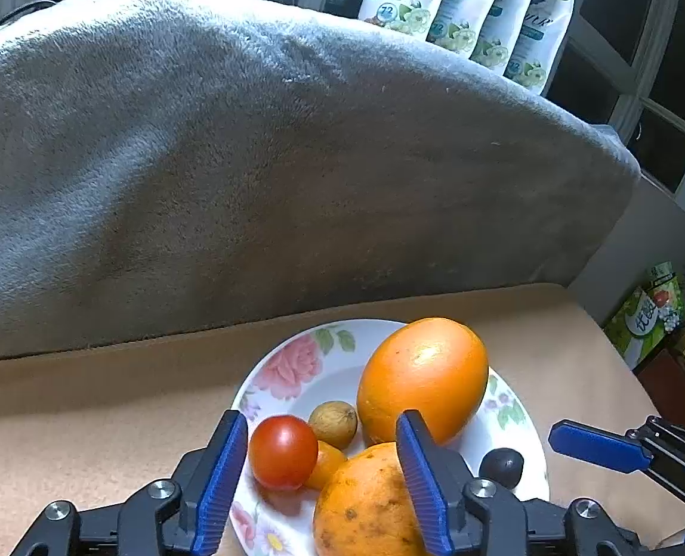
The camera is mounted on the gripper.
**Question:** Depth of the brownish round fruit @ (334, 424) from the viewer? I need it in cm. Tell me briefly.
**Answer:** Depth: 17.2 centimeters.

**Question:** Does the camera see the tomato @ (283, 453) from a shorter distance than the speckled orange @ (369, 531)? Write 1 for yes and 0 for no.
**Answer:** 0

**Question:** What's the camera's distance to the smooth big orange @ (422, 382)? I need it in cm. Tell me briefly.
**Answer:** Close to 16.0 centimeters.

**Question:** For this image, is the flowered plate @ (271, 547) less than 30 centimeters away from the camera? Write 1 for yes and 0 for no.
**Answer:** 1

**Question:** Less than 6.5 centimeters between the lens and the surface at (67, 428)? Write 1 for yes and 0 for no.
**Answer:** 0

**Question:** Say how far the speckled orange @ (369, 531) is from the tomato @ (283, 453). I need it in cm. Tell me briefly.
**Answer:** Around 4.7 centimeters.

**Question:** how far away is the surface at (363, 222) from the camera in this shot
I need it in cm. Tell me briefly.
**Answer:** 20.0 centimeters.

